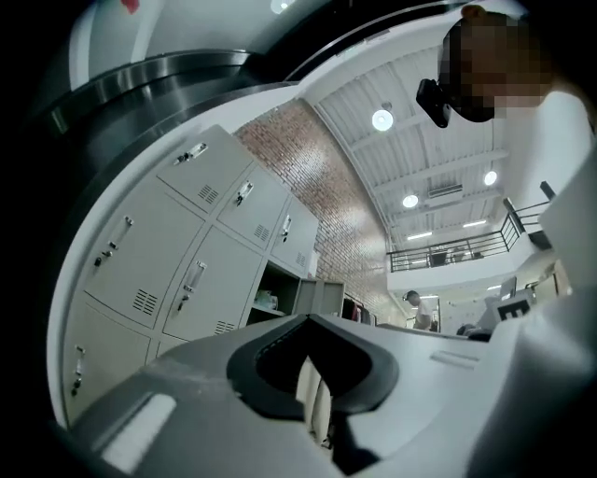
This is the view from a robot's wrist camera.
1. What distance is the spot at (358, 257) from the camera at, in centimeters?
248.5 cm.
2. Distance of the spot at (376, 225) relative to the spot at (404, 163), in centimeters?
209.9 cm.
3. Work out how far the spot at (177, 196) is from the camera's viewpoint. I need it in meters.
0.403 m.
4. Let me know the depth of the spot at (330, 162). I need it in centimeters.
250.5 cm.
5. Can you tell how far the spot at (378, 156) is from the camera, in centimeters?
343.3 cm.
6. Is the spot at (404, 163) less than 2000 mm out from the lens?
No.
